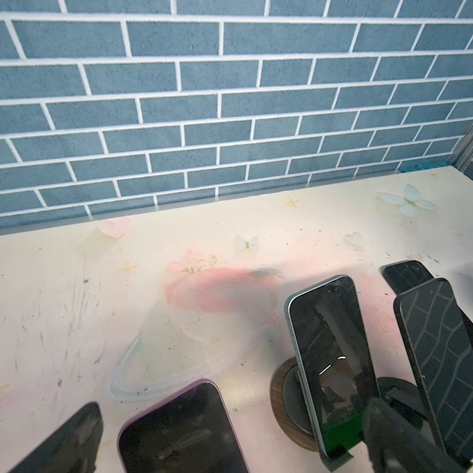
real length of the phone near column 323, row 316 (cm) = 14.5
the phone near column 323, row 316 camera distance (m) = 0.233
